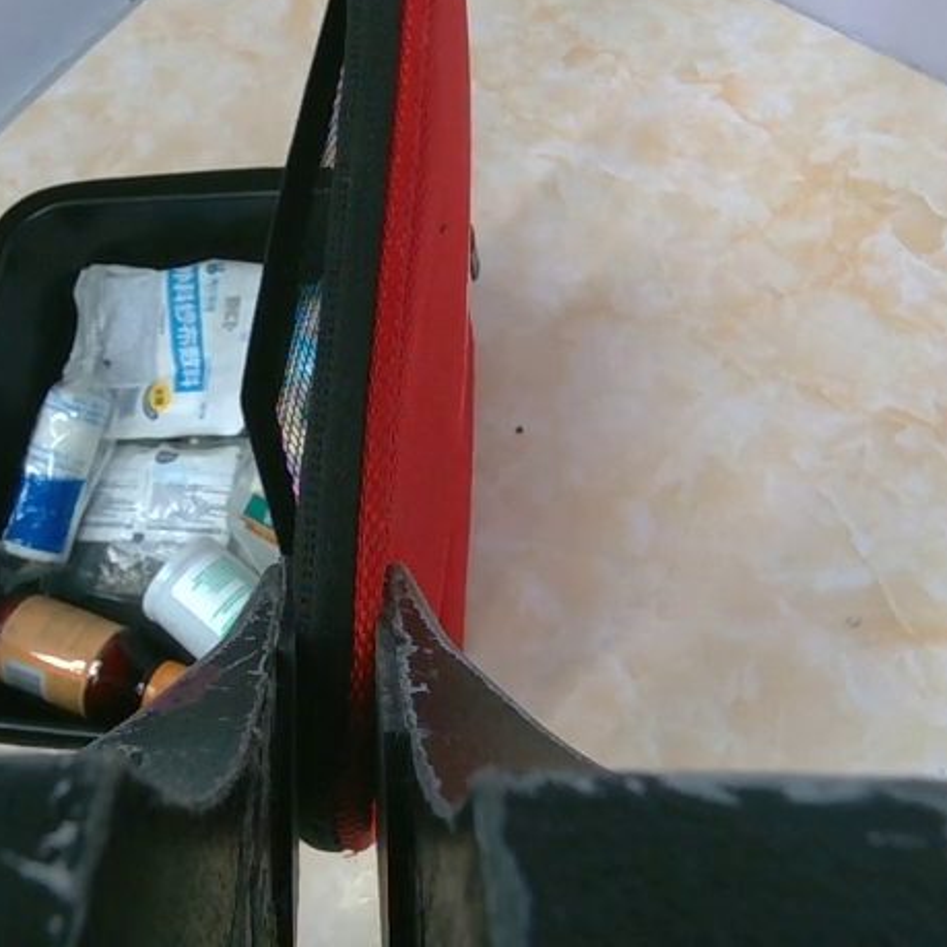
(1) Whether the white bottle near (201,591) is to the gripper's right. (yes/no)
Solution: no
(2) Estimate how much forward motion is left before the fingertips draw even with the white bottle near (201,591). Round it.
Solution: 0.12m
